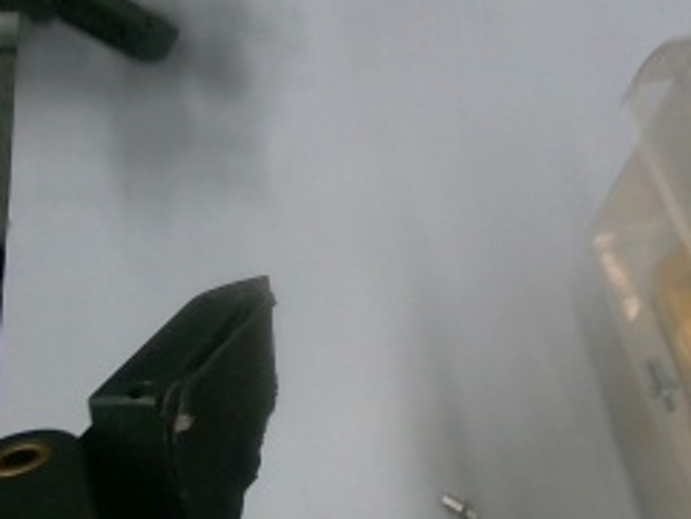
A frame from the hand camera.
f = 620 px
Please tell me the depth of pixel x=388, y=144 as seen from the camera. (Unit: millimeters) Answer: about 350 mm
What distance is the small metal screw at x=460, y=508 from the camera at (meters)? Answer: about 0.262 m
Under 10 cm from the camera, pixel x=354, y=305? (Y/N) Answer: N
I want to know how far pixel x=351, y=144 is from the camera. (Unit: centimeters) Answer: about 35.0 cm
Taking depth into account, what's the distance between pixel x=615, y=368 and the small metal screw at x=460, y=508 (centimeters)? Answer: about 10.5 cm
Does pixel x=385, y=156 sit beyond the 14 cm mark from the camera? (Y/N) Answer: Y
